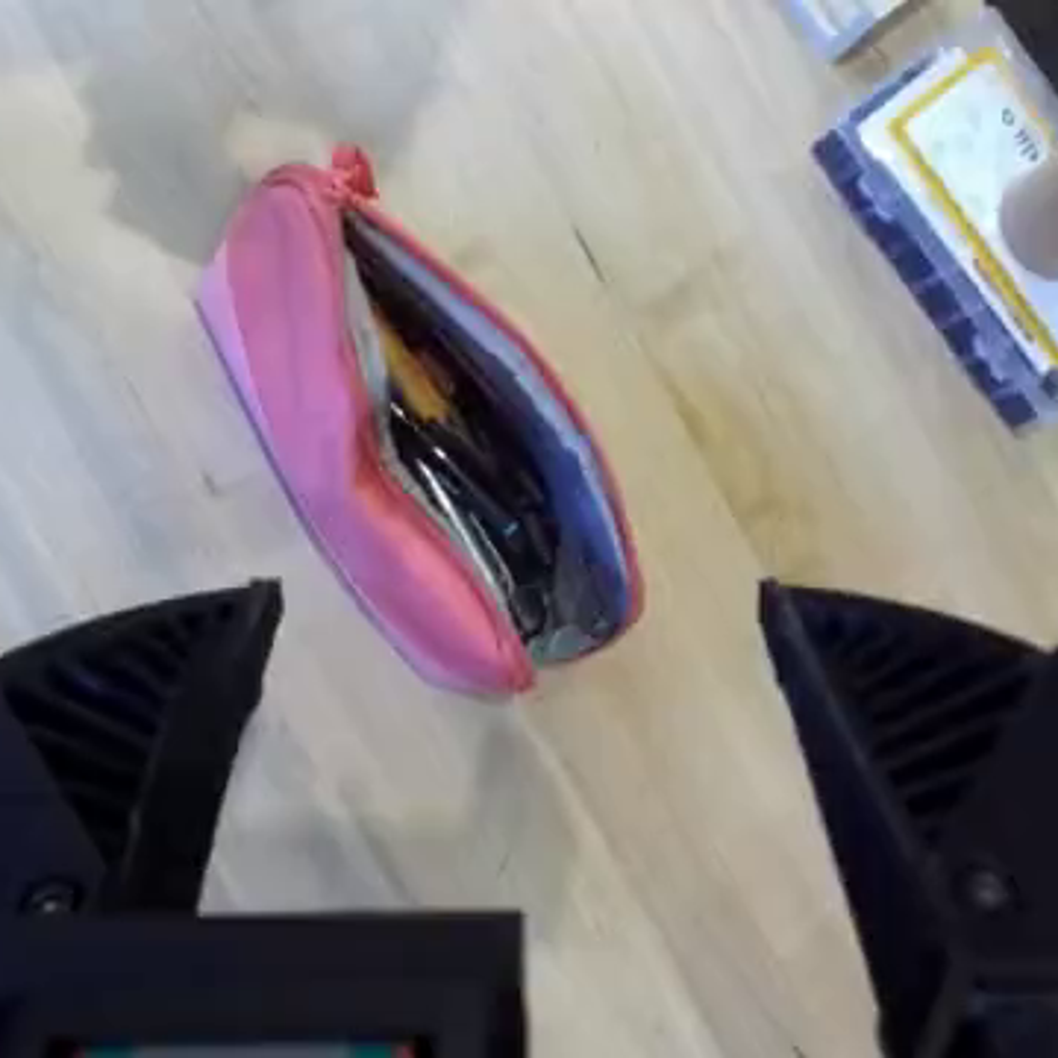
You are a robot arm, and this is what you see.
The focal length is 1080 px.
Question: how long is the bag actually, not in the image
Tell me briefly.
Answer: The length of the bag is about 225 mm.

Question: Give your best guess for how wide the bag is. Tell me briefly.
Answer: The physical width of the bag comes out to 112 mm.

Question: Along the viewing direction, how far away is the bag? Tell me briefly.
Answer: Along the camera's viewing axis, the bag is 434 mm out.

